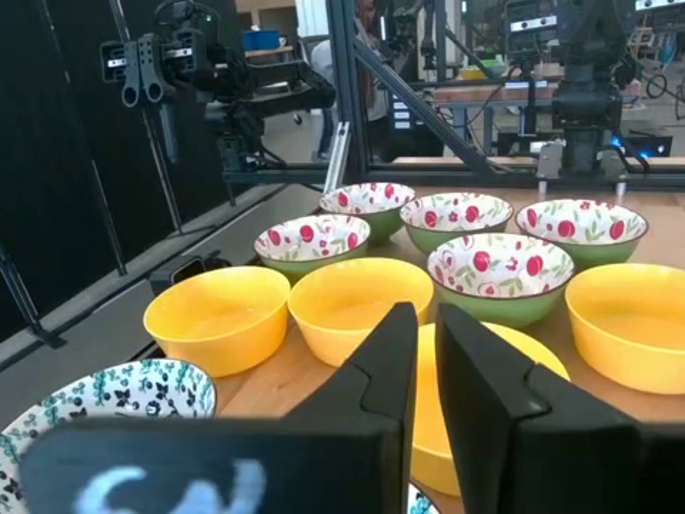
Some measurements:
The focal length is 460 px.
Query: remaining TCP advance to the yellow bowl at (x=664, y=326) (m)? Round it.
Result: Approximately 0.23 m.
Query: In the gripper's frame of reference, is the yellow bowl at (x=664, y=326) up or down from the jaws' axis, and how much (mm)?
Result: Down 128 mm.
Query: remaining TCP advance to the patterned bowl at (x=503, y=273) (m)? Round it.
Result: Approximately 0.30 m.
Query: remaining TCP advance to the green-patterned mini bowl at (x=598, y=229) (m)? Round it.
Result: Approximately 0.37 m.
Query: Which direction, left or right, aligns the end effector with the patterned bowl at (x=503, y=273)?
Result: Right.
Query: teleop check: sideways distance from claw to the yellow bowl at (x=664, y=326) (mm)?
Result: Right 220 mm.
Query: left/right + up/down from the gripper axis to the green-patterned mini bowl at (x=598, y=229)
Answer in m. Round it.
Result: Right 0.22 m; down 0.09 m.
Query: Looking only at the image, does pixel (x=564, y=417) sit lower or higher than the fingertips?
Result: Lower.
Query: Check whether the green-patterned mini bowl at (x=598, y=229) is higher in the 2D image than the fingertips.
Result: Yes.
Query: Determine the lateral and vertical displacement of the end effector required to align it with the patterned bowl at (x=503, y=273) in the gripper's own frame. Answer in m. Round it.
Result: Right 0.11 m; down 0.11 m.
